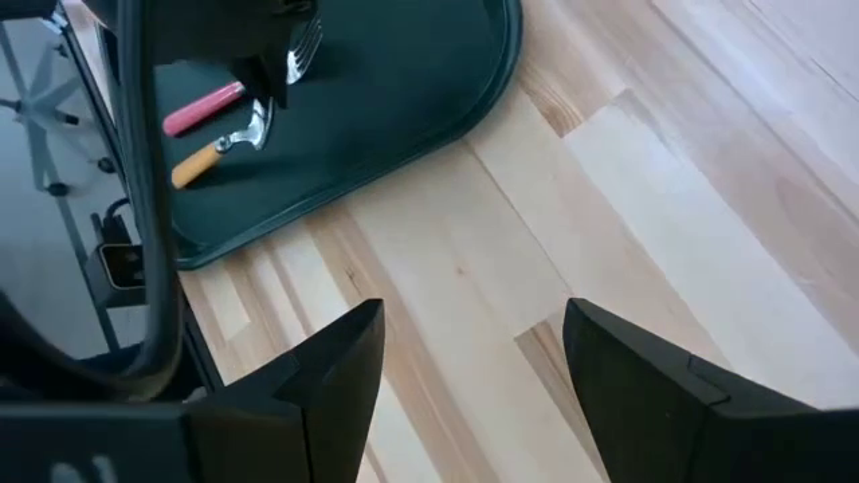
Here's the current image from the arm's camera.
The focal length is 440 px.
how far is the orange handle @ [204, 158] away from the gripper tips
Around 12.5 in to the orange handle @ [204, 158].

